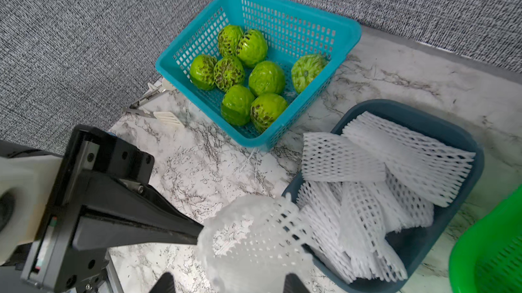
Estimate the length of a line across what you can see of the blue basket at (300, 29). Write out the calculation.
Real size ~ 26.1 cm
Edge pixels: (205, 113), (302, 5)
Apparent size = sqrt((302 - 205)**2 + (113 - 5)**2) = 145 px
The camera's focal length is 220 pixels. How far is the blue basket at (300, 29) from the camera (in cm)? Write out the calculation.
Distance from the camera = focal length * real size / apparent size = 220 * 26.1 / 145 = 39.6 cm
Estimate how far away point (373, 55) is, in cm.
43.4
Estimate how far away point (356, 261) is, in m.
0.26
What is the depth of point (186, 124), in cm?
54.7
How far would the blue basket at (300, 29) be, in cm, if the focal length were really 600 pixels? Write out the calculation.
Distance from the camera = focal length * real size / apparent size = 600 * 26.1 / 145 = 108.0 cm
